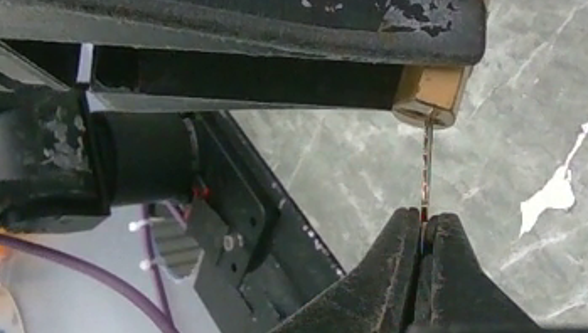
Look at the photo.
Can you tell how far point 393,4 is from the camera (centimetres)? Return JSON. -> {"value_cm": 12.3}
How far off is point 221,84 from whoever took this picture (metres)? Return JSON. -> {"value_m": 0.162}
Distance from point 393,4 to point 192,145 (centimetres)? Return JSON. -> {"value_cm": 39.6}
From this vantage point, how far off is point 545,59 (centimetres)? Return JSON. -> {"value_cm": 28.7}
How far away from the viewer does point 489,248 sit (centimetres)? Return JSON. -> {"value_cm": 32.2}
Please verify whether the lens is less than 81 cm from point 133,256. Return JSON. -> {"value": true}
